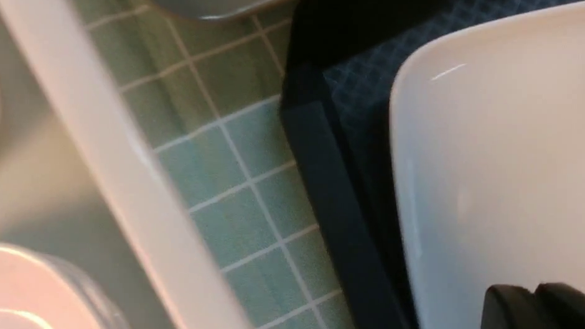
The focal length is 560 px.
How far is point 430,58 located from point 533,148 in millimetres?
79

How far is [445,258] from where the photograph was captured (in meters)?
0.309

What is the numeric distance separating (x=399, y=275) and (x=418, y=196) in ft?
0.150

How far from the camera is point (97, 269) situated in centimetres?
30.1

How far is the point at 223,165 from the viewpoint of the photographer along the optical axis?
311 mm

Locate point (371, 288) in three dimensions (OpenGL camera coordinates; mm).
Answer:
(43, -67, -301)

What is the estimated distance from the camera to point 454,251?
0.309 metres

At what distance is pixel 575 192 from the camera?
319 mm

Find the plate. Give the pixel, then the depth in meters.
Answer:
(564, 141), 0.320 meters

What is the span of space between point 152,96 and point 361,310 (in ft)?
0.533

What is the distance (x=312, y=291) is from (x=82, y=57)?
0.188m

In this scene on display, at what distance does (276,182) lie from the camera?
0.313 metres

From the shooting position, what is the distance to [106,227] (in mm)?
304

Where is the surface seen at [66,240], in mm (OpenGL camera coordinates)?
(-119, -40, -301)

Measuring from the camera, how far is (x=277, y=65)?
0.316 meters
